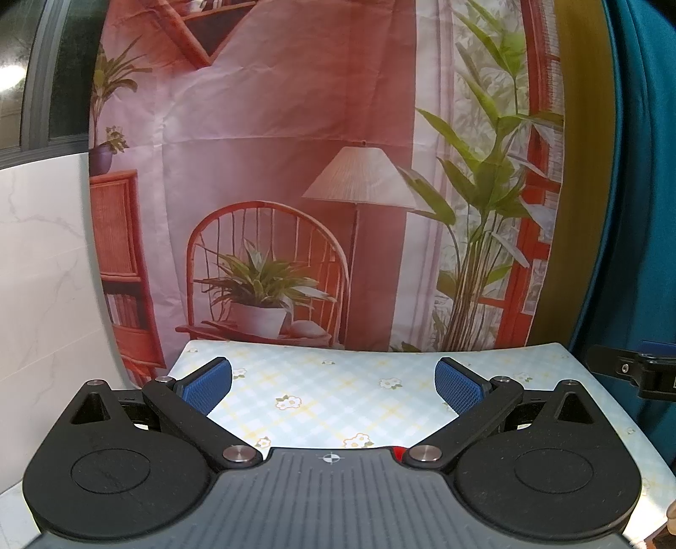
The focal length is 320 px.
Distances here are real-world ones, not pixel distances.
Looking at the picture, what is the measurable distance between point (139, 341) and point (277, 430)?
0.62 meters

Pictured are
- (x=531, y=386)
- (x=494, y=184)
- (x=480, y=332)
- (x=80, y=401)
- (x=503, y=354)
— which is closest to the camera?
(x=80, y=401)

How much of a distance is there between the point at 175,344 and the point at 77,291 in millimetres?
411

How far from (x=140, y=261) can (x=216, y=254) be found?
0.24 meters

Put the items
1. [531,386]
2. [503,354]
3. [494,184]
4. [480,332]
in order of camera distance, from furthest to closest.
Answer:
1. [480,332]
2. [503,354]
3. [494,184]
4. [531,386]

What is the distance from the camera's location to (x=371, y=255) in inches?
27.63

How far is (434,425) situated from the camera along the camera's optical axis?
0.48 meters

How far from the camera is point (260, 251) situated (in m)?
0.71

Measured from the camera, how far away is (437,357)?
0.70m

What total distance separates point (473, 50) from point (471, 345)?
2.382 feet

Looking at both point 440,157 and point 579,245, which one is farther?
point 579,245

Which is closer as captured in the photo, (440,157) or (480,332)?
(440,157)

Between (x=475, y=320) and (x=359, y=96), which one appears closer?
(x=359, y=96)

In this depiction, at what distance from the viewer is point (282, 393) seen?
0.56 metres

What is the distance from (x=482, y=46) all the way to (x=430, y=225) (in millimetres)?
456

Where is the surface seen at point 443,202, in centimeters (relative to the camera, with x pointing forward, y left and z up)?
(64.5, -24.4, 18.1)

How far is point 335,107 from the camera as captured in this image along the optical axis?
23.04 inches

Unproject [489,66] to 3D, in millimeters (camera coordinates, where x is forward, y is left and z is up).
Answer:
(518, -354, 489)

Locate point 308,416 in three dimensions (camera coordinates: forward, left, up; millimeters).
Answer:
(506, 40, -223)

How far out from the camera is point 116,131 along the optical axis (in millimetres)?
609

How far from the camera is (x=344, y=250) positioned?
2.298 ft

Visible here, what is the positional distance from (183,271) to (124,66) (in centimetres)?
59.9

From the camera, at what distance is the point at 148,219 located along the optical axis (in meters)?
0.70
